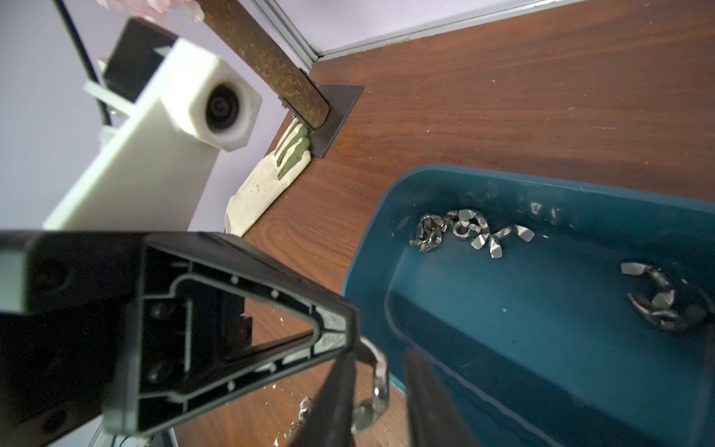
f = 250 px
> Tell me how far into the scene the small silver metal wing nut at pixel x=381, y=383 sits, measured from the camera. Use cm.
9.7 centimetres
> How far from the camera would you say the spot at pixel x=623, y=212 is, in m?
0.156 metres
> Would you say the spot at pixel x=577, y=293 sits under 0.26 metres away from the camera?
yes
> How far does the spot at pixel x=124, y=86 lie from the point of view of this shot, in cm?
10.3 centimetres
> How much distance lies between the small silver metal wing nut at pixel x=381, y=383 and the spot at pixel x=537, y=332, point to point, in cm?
16.0 centimetres
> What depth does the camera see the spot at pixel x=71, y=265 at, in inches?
2.8 inches
